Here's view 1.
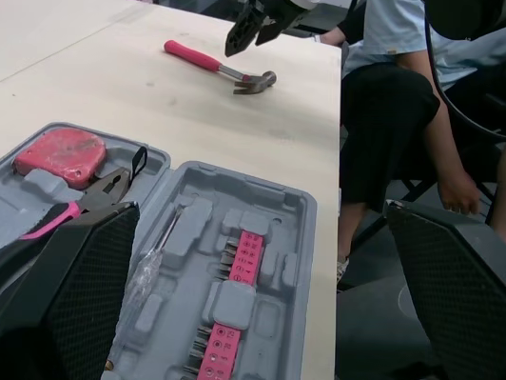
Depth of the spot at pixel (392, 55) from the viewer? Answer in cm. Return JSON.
{"estimate_cm": 91.6}
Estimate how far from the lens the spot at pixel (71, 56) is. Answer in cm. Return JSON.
{"estimate_cm": 49.5}
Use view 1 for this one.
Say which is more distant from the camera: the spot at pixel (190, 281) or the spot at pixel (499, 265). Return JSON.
{"estimate": "spot at pixel (190, 281)"}
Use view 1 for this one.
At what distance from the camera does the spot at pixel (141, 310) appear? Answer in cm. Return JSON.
{"estimate_cm": 21.6}
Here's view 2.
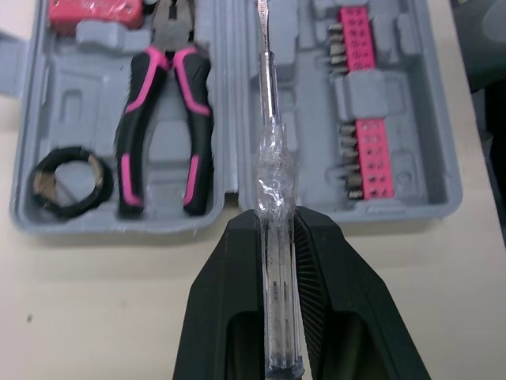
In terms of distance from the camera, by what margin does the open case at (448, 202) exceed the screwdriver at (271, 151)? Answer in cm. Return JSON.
{"estimate_cm": 6.1}
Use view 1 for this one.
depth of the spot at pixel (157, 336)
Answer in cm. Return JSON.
{"estimate_cm": 20.9}
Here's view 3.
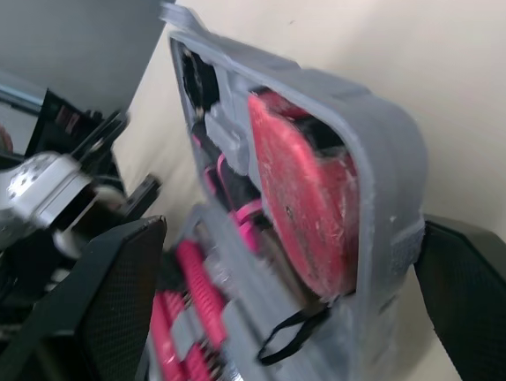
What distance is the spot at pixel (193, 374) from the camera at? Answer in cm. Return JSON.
{"estimate_cm": 21.7}
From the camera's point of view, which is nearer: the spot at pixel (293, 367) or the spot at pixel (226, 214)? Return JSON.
{"estimate": "spot at pixel (293, 367)"}
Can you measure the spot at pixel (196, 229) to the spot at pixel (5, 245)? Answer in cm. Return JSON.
{"estimate_cm": 19.3}
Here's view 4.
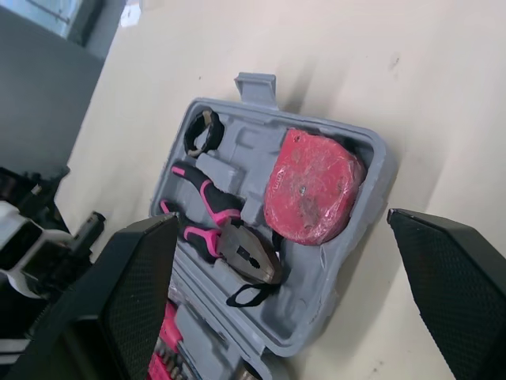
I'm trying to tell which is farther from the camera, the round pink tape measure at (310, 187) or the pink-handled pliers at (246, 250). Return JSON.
{"estimate": "pink-handled pliers"}
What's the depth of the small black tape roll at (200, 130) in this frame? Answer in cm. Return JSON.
{"estimate_cm": 28.3}
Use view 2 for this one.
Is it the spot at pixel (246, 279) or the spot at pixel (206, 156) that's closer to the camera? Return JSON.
{"estimate": "spot at pixel (246, 279)"}
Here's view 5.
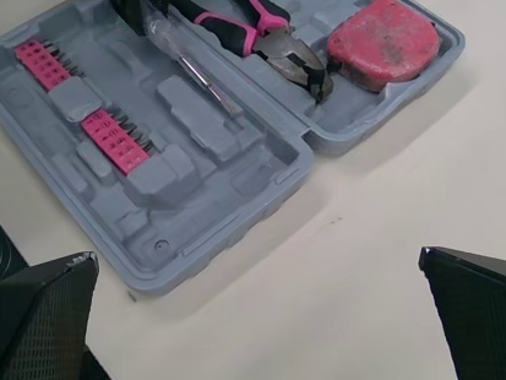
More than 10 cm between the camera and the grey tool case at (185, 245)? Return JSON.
{"estimate": true}
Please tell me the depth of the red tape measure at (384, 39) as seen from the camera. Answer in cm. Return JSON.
{"estimate_cm": 30.1}
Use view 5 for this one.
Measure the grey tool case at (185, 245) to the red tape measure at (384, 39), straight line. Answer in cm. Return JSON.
{"estimate_cm": 17.5}
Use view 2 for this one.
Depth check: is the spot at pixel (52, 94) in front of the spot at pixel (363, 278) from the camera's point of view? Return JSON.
{"estimate": false}
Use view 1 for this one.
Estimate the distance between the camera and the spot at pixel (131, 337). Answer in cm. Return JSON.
{"estimate_cm": 20.4}
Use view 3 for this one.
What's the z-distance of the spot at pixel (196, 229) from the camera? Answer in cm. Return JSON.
{"estimate_cm": 27.4}
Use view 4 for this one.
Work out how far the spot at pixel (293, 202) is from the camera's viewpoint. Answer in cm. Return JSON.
{"estimate_cm": 17.8}
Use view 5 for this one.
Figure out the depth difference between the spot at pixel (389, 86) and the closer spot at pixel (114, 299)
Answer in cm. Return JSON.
{"estimate_cm": 5.8}
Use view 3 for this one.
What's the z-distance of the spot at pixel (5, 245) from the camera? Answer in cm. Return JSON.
{"estimate_cm": 31.8}
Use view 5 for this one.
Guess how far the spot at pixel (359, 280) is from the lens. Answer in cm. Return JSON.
{"estimate_cm": 24.3}
